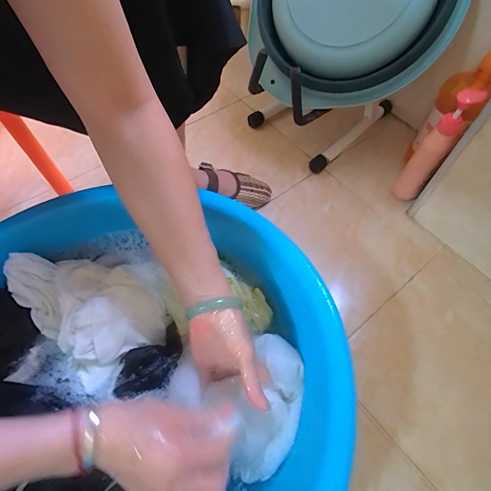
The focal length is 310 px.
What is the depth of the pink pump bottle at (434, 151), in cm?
58.4
